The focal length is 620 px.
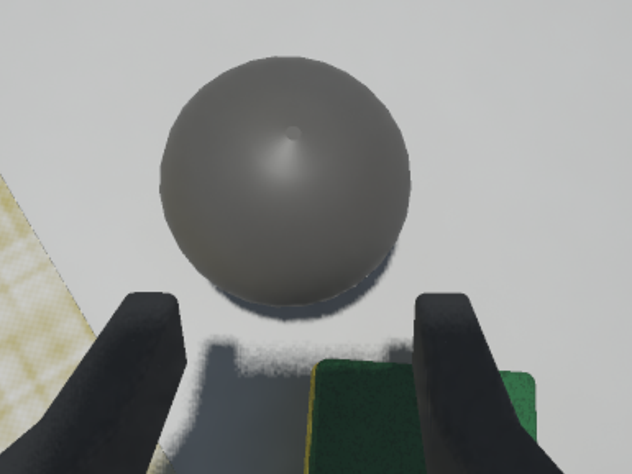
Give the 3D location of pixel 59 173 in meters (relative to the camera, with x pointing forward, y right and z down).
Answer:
(0.198, -0.081, -0.020)

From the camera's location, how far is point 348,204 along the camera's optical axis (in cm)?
14.0

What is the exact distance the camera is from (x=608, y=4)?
0.232 m

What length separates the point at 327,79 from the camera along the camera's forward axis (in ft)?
0.480

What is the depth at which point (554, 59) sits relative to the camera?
0.734ft

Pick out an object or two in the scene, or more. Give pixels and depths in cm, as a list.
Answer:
- ball (284, 181): 13.5 cm

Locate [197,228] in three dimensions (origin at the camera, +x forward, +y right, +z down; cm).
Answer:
(14.4, -2.7, -0.2)

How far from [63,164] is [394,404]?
12.6 centimetres

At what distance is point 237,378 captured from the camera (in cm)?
18.7

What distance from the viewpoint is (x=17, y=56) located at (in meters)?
0.206

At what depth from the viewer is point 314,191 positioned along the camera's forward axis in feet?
0.446

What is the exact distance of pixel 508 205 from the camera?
20.8 centimetres
